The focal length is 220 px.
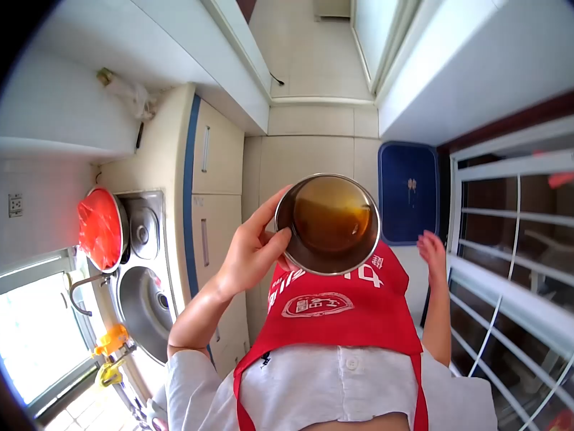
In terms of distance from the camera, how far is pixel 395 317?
23.7cm

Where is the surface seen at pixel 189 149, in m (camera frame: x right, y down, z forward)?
(-0.358, -0.240, 0.722)

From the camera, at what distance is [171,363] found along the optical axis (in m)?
0.232

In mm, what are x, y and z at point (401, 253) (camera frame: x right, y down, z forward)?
(698, 229, 1212)

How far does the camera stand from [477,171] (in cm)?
110.6

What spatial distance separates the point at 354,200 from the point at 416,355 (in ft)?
0.718

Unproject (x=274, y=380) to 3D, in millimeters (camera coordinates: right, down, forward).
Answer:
(-17, 158, 170)

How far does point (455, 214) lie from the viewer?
114.6cm

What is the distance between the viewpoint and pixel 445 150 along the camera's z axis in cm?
117.9

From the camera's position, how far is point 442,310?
1.193 ft

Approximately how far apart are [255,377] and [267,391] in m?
0.023

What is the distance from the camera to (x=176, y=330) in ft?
0.963

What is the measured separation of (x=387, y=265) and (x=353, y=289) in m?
0.190

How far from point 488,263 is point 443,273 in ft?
3.525

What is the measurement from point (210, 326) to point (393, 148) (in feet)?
4.584

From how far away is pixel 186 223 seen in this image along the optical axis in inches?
29.23

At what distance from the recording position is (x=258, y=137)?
4.506 feet

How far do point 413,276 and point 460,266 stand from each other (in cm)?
36.3

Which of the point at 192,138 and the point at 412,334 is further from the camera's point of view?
the point at 192,138
